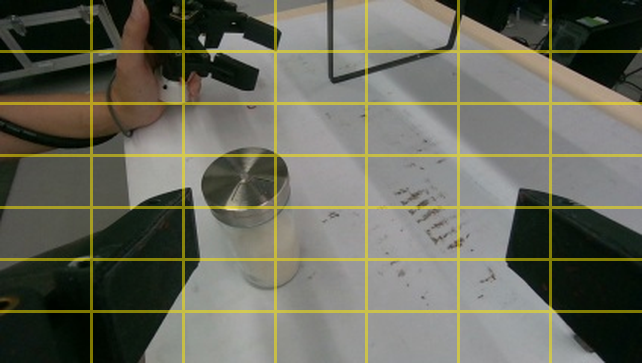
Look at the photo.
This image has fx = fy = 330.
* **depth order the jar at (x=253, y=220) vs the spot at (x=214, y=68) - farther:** The spot at (x=214, y=68).
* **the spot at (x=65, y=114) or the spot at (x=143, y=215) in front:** The spot at (x=143, y=215).
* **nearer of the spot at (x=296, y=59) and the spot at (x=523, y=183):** The spot at (x=523, y=183).
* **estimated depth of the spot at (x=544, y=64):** 48 centimetres.
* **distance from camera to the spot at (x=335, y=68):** 46 centimetres.
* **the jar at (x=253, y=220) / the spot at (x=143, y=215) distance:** 10 centimetres.
